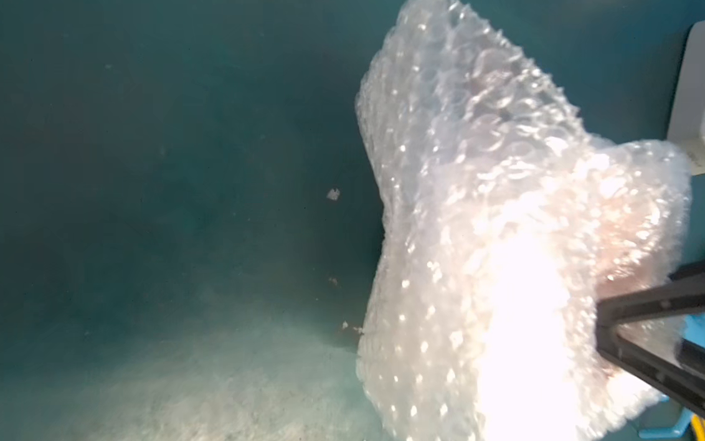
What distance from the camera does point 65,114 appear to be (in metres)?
0.15

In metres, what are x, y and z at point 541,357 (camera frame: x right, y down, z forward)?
(0.052, 0.035, 0.116)

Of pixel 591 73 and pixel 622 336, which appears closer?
pixel 622 336

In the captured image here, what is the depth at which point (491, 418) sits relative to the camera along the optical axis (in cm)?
11.2

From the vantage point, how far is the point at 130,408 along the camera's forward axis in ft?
0.52

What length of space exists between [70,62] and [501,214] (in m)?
0.15

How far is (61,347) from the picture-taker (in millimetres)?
148

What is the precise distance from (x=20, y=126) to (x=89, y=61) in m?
0.03

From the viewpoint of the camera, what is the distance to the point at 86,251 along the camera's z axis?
151mm

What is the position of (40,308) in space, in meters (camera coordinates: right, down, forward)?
(-0.107, 0.028, 0.145)

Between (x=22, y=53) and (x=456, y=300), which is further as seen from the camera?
(x=22, y=53)

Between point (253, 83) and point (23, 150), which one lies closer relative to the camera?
point (23, 150)

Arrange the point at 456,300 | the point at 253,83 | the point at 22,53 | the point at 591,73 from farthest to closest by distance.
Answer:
the point at 591,73
the point at 253,83
the point at 22,53
the point at 456,300

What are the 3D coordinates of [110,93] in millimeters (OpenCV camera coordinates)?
(-89, -44, 154)

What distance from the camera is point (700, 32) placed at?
0.32 m

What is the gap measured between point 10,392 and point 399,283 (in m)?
0.14

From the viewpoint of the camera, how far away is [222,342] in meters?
0.17

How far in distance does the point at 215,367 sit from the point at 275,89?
111 millimetres

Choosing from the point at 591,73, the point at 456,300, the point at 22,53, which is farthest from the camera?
the point at 591,73

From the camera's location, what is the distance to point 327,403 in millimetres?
194

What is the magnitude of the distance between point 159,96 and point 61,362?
0.10 meters

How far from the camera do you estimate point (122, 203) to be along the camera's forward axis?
0.510 feet

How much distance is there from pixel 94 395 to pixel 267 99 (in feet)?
0.41
